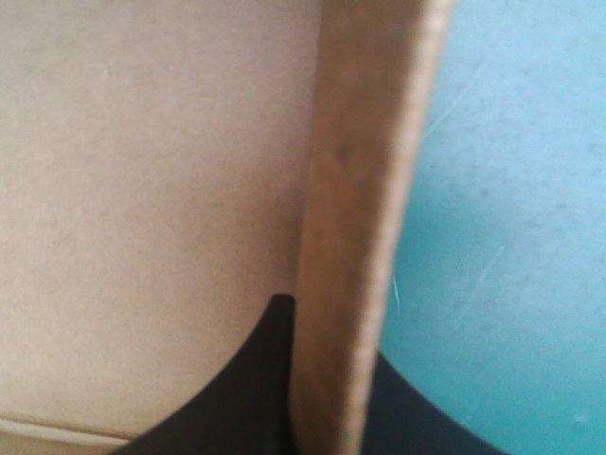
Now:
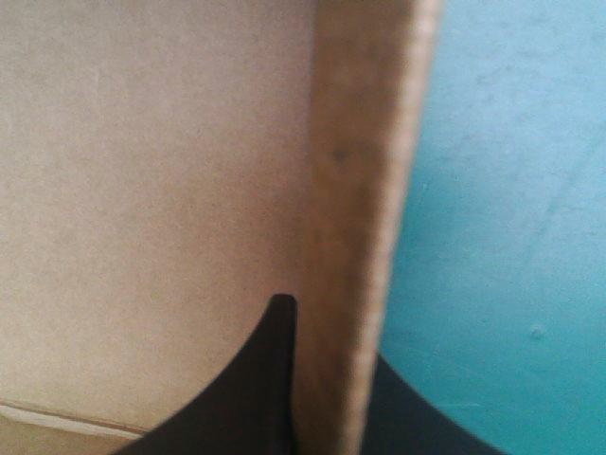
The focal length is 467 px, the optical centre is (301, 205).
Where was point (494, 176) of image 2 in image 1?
[596, 252]
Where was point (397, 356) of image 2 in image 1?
hidden
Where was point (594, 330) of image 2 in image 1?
out of view
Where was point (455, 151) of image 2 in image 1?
[562, 216]
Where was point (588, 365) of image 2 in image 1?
out of view
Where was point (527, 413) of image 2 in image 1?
out of view
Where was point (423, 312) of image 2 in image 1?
[477, 378]
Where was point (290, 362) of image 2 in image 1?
on the gripper
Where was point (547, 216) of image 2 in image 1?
out of view
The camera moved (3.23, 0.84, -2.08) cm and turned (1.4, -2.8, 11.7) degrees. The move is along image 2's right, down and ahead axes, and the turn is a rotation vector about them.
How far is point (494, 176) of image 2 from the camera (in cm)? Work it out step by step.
Same point in image 1: (596, 252)
Lens distortion: small
Corrected for the turn = (596, 252) rotated by (-1.4, 2.8, -11.7) degrees = (634, 200)
Parallax in x = 634 - 494 = 140 px
Pixels from centre = 634 - 301 = 333 px
Depth = (focal length * move right - pixels from centre * move ahead) / parallax = (467 * 3.23 - 333 * (-2.08)) / 140 = (1508.41 - (-692.64)) / 140 = 2201.05 / 140 = 15.7 cm
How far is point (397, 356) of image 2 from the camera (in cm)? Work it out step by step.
Same point in image 1: hidden, so can't triangulate
Estimated depth ≈ 18.1 cm
